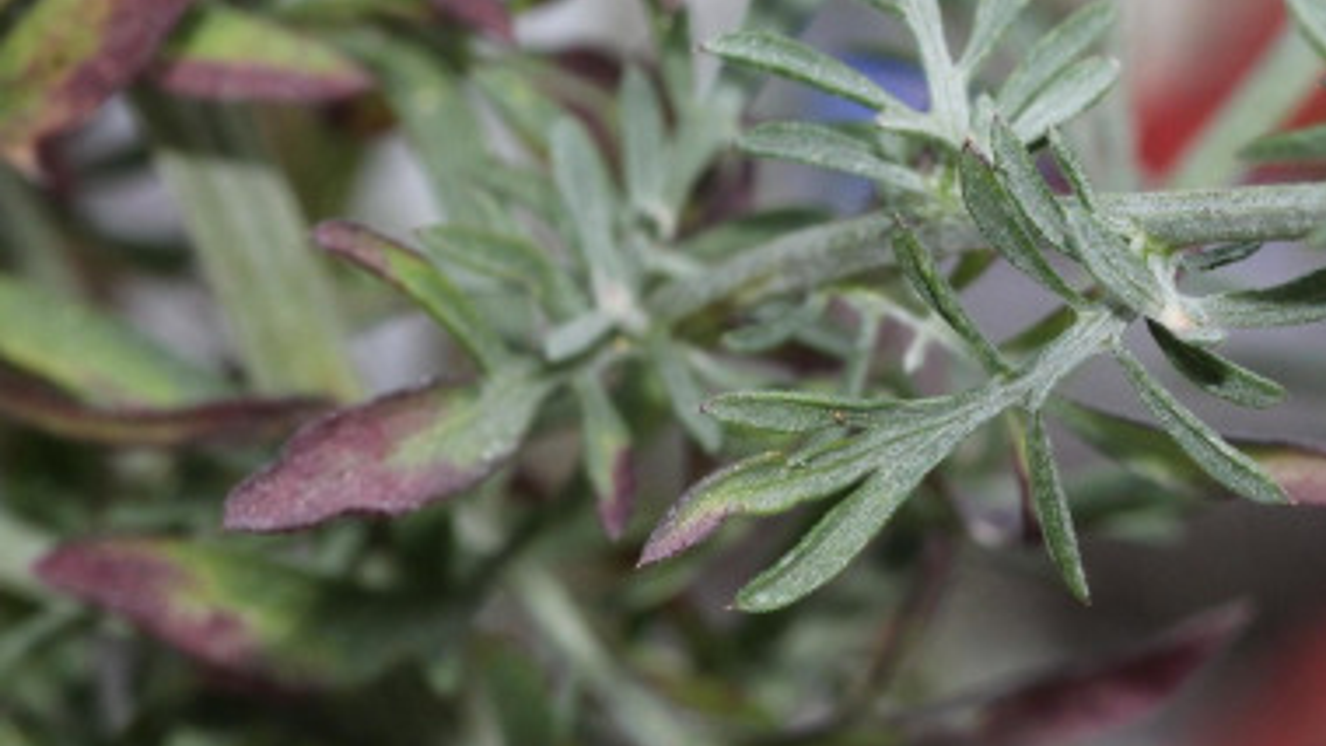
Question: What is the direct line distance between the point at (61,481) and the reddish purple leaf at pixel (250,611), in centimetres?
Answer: Approx. 3.4 centimetres

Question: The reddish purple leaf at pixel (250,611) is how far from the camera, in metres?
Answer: Approx. 0.184 metres

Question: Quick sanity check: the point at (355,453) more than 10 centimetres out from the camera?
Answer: Yes

